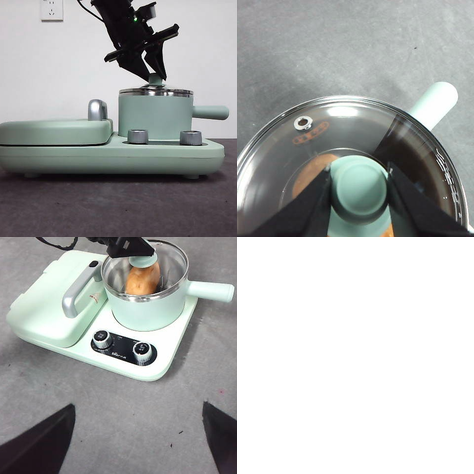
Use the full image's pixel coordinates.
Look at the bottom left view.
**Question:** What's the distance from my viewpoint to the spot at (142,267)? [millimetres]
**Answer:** 388

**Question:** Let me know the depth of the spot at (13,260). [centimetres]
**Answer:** 78.3

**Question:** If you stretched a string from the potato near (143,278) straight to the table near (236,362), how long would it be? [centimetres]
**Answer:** 24.0

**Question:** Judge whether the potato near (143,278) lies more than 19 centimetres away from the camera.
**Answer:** yes

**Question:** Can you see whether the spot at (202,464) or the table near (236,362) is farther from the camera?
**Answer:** table near (236,362)

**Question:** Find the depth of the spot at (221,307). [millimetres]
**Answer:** 511

